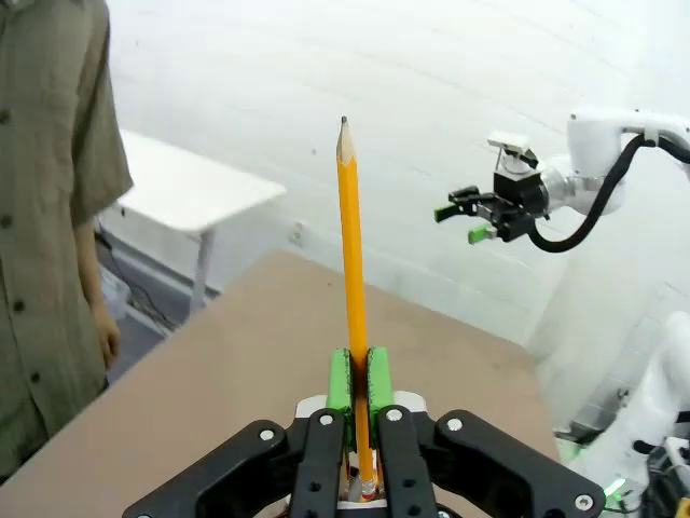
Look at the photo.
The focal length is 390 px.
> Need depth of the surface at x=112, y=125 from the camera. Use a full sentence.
Along the camera's viewing axis, the surface at x=112, y=125 is 48.5 cm out.
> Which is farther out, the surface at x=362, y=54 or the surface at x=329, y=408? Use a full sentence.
Between the surface at x=362, y=54 and the surface at x=329, y=408, the object deeper in the scene is the surface at x=362, y=54.
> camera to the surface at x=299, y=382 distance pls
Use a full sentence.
From the viewpoint of this photo, the surface at x=299, y=382 is 48.9 cm away.
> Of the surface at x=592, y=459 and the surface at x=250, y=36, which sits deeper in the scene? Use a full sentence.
Checking the surface at x=592, y=459 against the surface at x=250, y=36, the farther from the camera turns out to be the surface at x=250, y=36.
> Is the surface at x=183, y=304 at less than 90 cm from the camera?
nope
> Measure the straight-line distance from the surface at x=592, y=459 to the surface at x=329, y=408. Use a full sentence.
The estimated distance from the surface at x=329, y=408 to the surface at x=592, y=459 is 76.9 cm.
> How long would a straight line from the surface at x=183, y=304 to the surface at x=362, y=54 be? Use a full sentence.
Going straight from the surface at x=183, y=304 to the surface at x=362, y=54 covers 151.0 cm.
